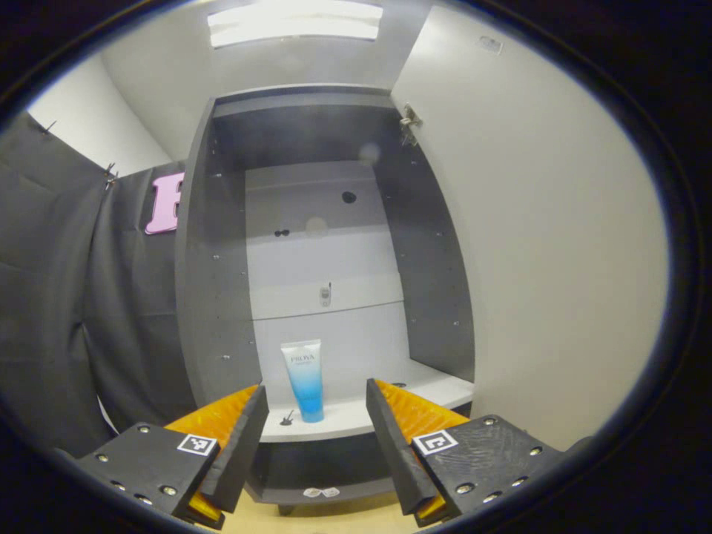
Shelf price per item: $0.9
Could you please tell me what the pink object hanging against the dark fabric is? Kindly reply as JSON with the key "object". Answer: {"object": "a decorative letter"}
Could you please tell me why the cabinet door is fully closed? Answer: The cabinet door is actually open, not closed.
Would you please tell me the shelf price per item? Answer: The shelf price is $0.9 per item.
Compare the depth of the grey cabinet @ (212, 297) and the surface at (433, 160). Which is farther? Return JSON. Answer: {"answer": "surface at (433, 160)"}
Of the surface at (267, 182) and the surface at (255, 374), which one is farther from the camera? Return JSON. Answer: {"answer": "surface at (267, 182)"}
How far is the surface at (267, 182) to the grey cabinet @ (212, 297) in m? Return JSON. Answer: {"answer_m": 0.461}
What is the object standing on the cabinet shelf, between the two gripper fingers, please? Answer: A squeeze tube
